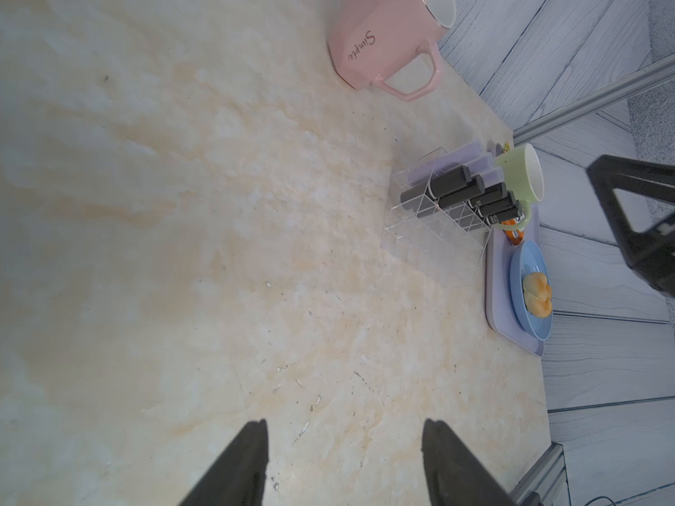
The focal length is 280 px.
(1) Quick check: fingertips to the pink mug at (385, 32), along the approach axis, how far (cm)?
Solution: Approximately 26.1 cm.
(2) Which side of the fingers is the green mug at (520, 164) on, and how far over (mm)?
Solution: 256 mm right.
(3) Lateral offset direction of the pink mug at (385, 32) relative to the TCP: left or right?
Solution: Right.
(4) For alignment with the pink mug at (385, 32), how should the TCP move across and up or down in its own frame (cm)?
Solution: 4.4 cm right / 15.1 cm up.
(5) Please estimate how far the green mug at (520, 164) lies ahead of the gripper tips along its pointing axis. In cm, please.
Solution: Approximately 35.3 cm.
